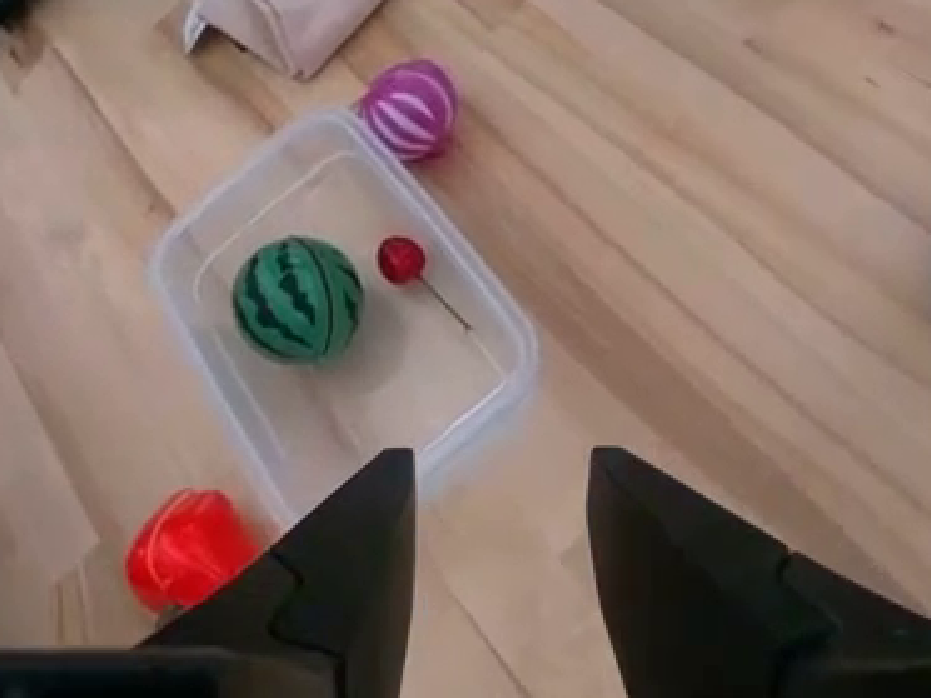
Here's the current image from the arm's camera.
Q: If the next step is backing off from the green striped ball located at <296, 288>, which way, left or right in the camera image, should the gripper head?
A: Right.
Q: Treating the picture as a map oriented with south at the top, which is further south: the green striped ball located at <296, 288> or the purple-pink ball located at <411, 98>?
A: The purple-pink ball.
